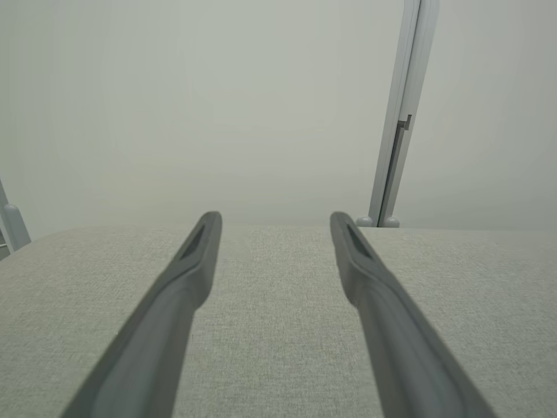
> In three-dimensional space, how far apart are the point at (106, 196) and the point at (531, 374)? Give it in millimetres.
About 875 mm, straight-line.
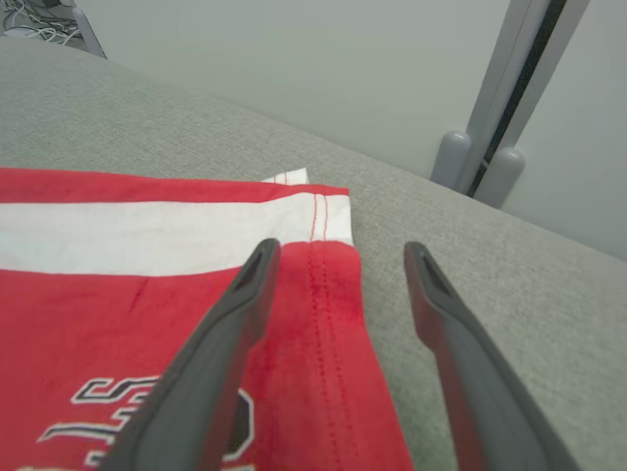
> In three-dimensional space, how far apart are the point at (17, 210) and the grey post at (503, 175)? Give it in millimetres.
About 467 mm, straight-line.
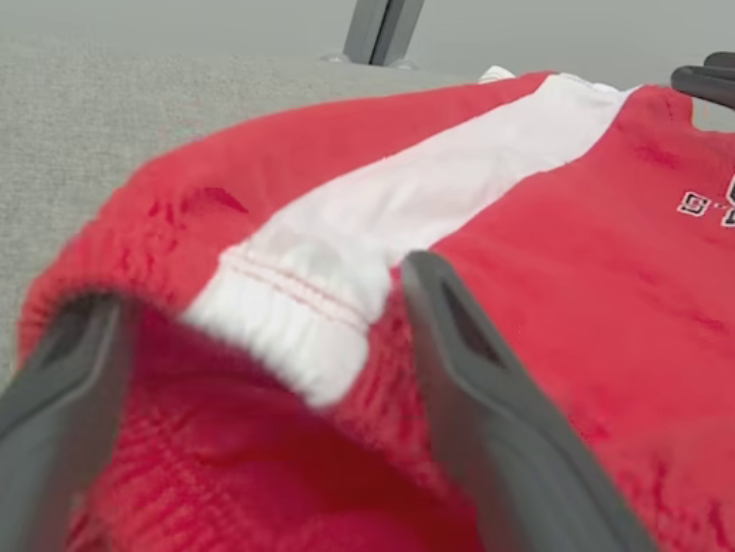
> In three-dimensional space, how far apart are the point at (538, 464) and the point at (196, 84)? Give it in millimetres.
About 254 mm, straight-line.
